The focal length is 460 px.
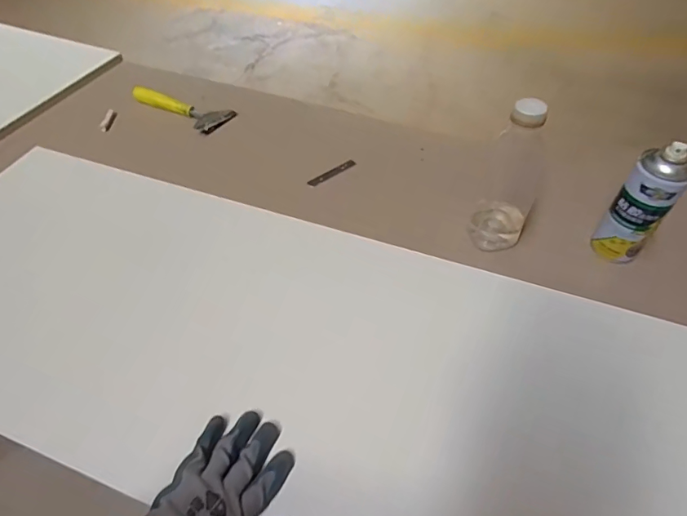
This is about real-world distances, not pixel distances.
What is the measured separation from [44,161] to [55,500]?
43.79 inches

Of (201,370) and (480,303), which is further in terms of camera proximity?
(201,370)

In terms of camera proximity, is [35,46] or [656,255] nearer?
[656,255]

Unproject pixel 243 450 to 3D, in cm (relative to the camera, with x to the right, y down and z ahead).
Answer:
(-10.2, 19.6, 47.0)

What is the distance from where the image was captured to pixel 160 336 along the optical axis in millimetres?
1036

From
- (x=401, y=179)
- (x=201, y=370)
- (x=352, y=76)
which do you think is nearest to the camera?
(x=401, y=179)

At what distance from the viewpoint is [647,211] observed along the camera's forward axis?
0.597m

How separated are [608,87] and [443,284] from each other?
2.438 m

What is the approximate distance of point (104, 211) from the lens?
0.891 m

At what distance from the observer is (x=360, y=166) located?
830 millimetres

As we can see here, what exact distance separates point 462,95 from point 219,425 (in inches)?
103.10

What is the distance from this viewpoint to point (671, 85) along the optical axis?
7.478 feet

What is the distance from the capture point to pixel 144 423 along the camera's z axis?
3.305 feet

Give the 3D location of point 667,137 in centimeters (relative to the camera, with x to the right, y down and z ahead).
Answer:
(165.5, -61.4, 234.4)

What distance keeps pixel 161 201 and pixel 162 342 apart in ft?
1.052

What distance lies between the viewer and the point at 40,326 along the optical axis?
2.801 ft

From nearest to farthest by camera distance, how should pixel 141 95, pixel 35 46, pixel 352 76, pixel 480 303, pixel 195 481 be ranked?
pixel 195 481 < pixel 480 303 < pixel 141 95 < pixel 35 46 < pixel 352 76

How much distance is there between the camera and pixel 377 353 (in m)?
0.664

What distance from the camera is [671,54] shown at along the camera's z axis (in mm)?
2283

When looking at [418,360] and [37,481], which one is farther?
[37,481]

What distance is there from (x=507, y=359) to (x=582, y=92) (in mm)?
2496

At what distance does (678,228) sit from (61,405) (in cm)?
118.7

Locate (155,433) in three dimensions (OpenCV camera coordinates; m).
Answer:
(-0.418, 0.391, 1.022)
